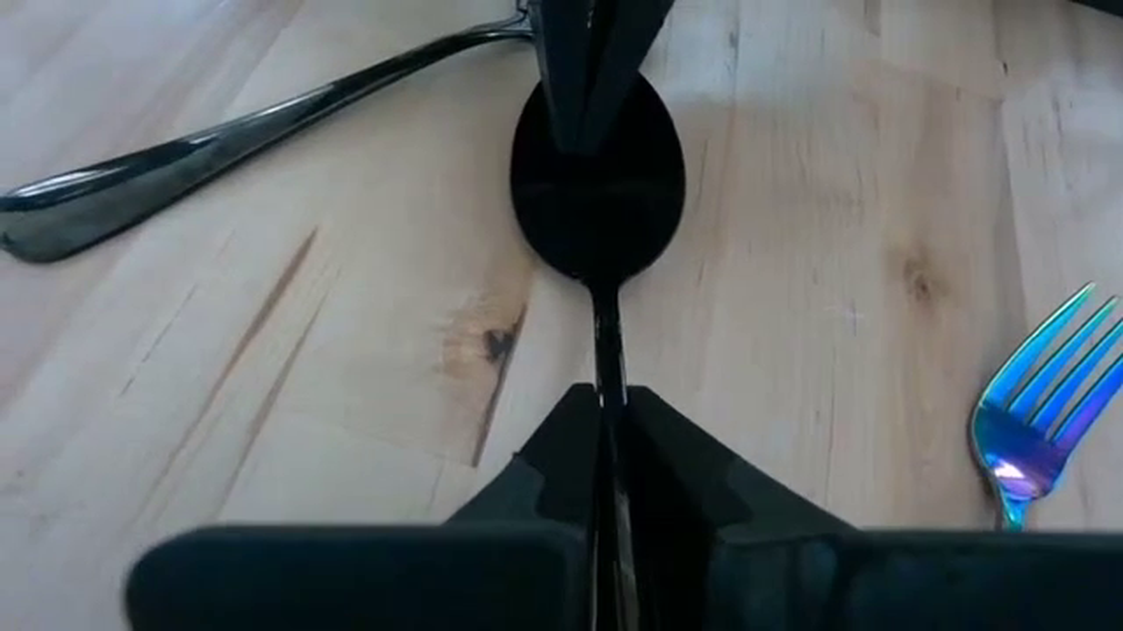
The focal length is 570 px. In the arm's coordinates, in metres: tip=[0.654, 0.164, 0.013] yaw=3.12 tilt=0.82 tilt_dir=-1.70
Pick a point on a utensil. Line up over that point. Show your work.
Utensil: at (1027, 437)
Going straight down, the gripper lands at: (598, 428)
Gap right in the picture ~ 0.106 m
Gap up in the picture ~ 0.001 m
Picture right, in the arm's axes = (cos(yaw), sin(yaw)) = (cos(3.12), sin(3.12)) = (-1.000, 0.022)
Picture up, in the arm's axes = (-sin(yaw), cos(yaw)) = (-0.022, -1.000)
Move = gap right * picture right + gap up * picture up = 0.106 * (-1.000, 0.022) + 0.001 * (-0.022, -1.000) = (-0.106, 0.001) m
Goal = tip + move = (0.654, 0.164) + (-0.106, 0.001) = (0.548, 0.165) m
Distance to move = sqrt((-0.106)**2 + 0.001**2) = 0.106 m
Lined up before moving (within 0.02 m)? 0.106 >= 0.02, so no
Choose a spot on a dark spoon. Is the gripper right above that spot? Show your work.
Dark spoon: at (599, 202)
Going straight down, the gripper lands at: (598, 428)
Gap right in the picture ~ 0.000 m
Gap up in the picture ~ 0.053 m
Picture right, in the arm's axes = (cos(yaw), sin(yaw)) = (cos(3.12), sin(3.12)) = (-1.000, 0.022)
Picture up, in the arm's axes = (-sin(yaw), cos(yaw)) = (-0.022, -1.000)
Move = gap right * picture right + gap up * picture up = 0.000 * (-1.000, 0.022) + 0.053 * (-0.022, -1.000) = (-0.001, -0.053) m
Goal = tip + move = (0.654, 0.164) + (-0.001, -0.053) = (0.653, 0.111) m
Distance to move = sqrt((-0.001)**2 + (-0.053)**2) = 0.053 m
Lined up (within 0.02 m)? 0.053 >= 0.02, so no
